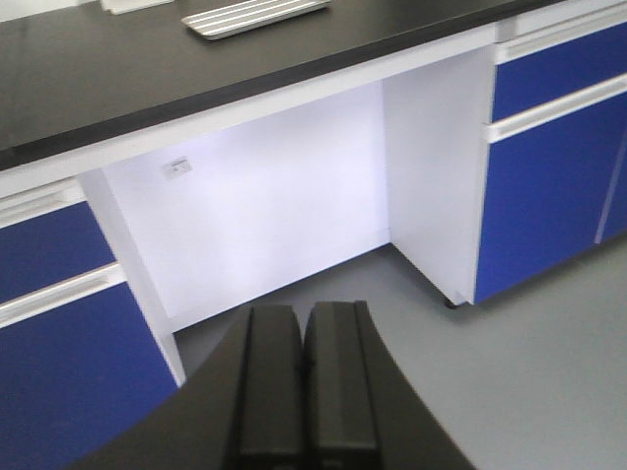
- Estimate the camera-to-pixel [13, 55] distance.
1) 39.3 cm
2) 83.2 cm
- 2)
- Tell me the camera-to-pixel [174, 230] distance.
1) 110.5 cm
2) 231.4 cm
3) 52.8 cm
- 1)
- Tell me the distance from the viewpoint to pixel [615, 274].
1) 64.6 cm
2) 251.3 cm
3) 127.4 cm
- 3)
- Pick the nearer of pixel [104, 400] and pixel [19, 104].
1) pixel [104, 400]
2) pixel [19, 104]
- 2)
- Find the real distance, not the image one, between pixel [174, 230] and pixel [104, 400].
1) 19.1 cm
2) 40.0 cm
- 2)
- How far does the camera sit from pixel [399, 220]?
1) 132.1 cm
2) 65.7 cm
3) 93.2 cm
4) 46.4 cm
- 1)
